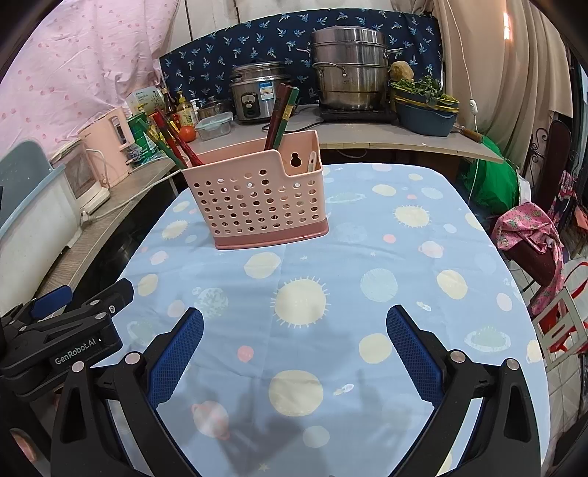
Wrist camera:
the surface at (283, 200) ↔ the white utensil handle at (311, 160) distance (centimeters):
7.5
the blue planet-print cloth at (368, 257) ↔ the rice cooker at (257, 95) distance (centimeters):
75.0
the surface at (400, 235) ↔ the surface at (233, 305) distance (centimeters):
25.8
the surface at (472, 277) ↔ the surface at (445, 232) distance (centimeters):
9.5
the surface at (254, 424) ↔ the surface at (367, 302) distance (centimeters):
18.3
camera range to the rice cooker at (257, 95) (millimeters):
710
